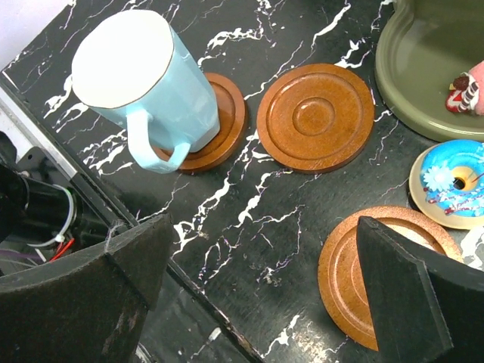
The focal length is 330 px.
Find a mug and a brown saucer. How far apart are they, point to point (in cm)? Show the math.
Mug: at (139, 82), depth ≈ 22.0 cm
Brown saucer: at (315, 115), depth ≈ 30.8 cm
Offset in the image plane ≈ 12.9 cm
Depth offset = 30.8 - 22.0 = 8.8 cm
Distance = sqrt(offset in the image plane^2 + depth offset^2) = sqrt(12.9^2 + 8.8^2) = 15.6 cm
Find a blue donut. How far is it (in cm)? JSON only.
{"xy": [473, 200], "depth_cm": 23.1}
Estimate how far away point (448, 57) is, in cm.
29.8
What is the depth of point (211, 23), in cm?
38.3
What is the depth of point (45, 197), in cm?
30.7
